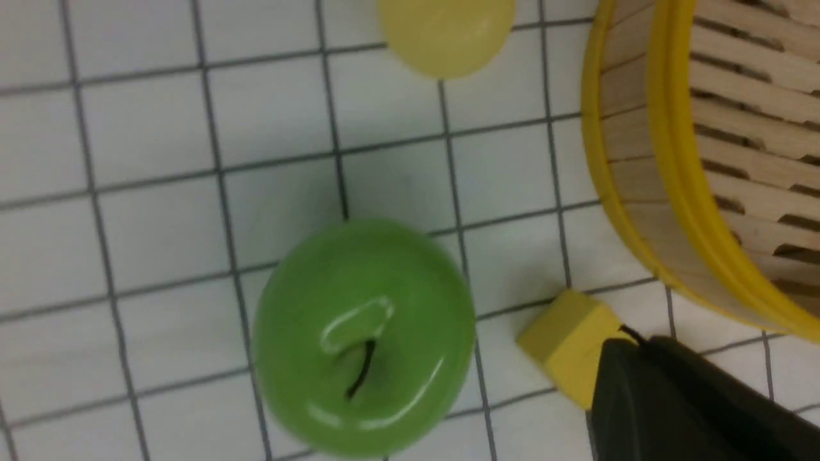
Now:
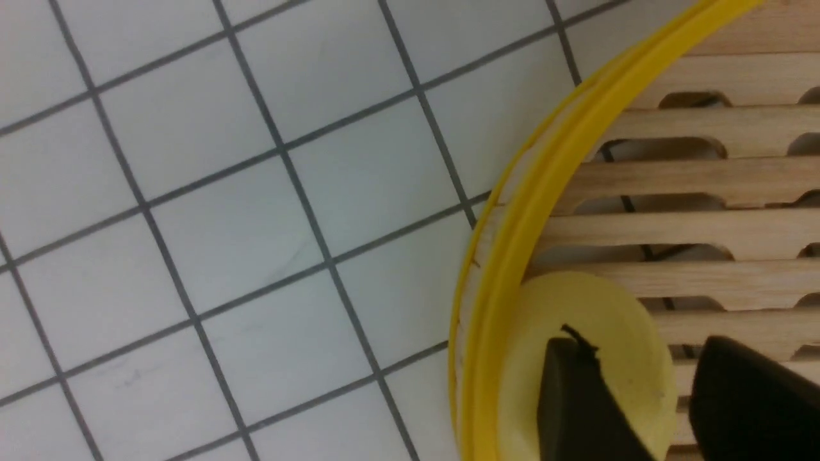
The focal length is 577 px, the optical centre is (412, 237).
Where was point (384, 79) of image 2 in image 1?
out of view
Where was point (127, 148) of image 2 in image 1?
out of view
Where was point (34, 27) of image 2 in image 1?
out of view
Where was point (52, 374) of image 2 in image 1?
out of view
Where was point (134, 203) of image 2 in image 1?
out of view
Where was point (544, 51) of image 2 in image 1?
out of view
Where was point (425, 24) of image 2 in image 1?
out of view
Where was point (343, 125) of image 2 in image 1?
out of view
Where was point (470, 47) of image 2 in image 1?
out of view
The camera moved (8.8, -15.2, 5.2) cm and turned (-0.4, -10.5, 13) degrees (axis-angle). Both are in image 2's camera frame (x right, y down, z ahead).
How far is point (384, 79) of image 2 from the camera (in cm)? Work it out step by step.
Match in image 1: out of view, so can't triangulate
Depth ~ 18.0 cm
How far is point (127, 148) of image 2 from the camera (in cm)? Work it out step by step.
Match in image 1: out of view, so can't triangulate
Depth ~ 18.2 cm
